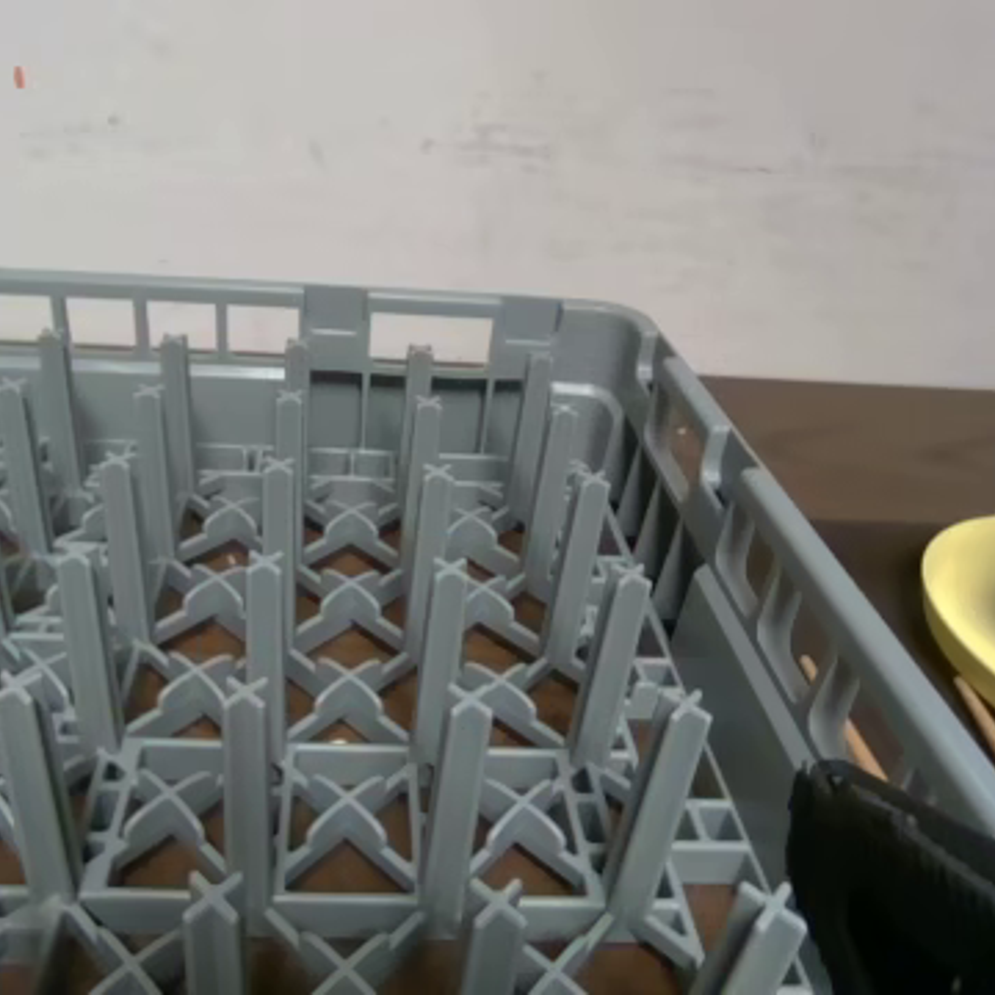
1. right of the claw: the yellow plate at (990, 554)? Reply YES or NO.
YES
2. How far should I advance the hand so its fingertips are level with the yellow plate?
0.289 meters
